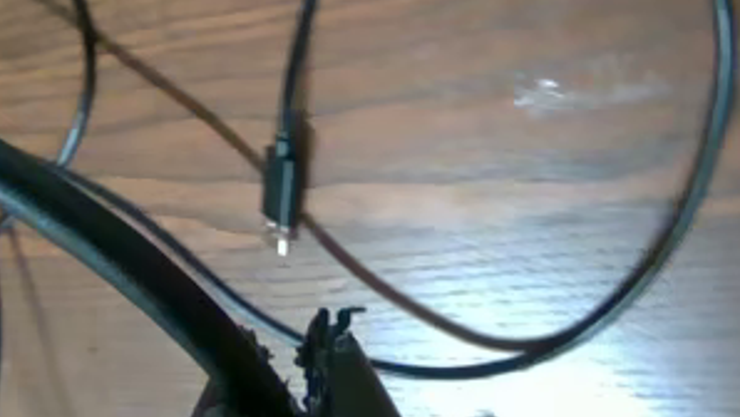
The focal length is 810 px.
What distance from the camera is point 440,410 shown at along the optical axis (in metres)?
0.303

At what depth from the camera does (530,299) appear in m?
0.280

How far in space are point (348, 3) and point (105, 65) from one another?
0.362 feet

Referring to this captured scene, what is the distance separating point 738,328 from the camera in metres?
0.260

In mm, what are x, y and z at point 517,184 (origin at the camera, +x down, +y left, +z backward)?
(-8, -47, -272)

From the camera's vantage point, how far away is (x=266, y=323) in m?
0.320

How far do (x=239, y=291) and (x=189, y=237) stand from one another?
30mm

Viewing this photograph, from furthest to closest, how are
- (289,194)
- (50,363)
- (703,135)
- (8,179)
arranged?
(50,363), (289,194), (703,135), (8,179)

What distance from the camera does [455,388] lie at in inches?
11.77

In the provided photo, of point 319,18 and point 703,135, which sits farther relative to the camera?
point 319,18

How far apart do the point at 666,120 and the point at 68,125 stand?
0.760ft

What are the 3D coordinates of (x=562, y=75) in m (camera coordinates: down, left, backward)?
(-0.042, -0.059, -0.257)

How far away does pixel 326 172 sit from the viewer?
0.294 m

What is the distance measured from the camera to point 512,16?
25.7cm

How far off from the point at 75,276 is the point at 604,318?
219 mm

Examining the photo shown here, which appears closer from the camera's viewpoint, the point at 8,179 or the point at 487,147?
the point at 8,179

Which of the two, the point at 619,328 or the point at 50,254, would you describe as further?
the point at 50,254

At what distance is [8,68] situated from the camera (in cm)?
33.5

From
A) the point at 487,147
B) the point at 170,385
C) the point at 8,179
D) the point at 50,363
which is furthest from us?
the point at 50,363

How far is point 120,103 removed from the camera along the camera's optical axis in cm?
31.9

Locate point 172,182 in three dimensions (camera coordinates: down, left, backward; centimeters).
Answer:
(-1.1, 8.0, -32.0)

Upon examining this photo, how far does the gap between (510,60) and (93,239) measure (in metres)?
0.202

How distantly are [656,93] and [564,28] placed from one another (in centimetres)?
3.3
